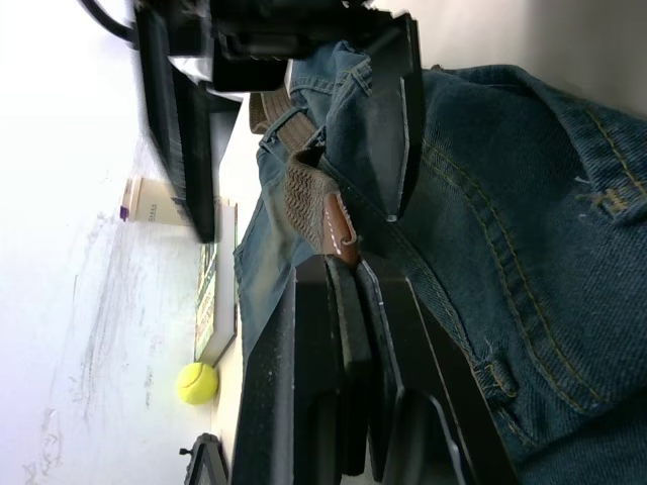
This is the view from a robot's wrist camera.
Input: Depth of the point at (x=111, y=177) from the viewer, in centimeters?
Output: 81.6 cm.
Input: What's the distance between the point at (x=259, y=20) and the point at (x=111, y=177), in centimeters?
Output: 79.7 cm.
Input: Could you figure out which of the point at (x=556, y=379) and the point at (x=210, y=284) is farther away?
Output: The point at (x=210, y=284).
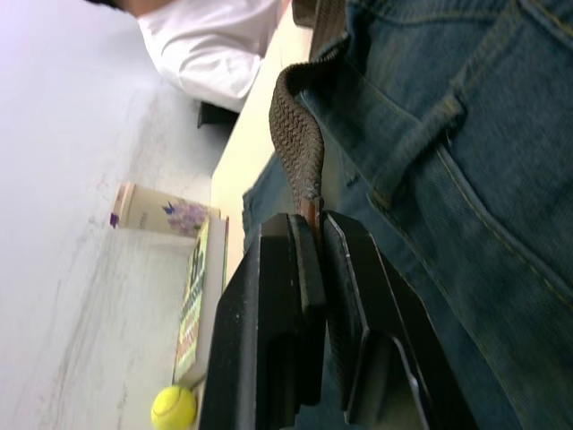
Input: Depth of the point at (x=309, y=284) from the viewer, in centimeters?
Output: 6.7 cm.
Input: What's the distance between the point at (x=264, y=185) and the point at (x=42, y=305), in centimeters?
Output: 43.4 cm.
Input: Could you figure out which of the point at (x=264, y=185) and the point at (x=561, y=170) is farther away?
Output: The point at (x=264, y=185).
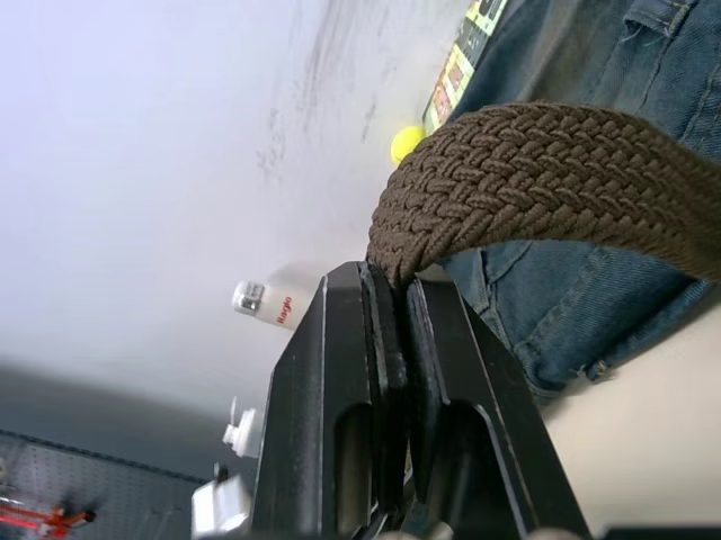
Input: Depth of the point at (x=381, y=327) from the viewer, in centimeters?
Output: 7.0 cm.
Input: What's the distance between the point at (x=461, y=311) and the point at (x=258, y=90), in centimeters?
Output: 63.0 cm.
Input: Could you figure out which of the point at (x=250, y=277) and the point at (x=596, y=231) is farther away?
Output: The point at (x=250, y=277).
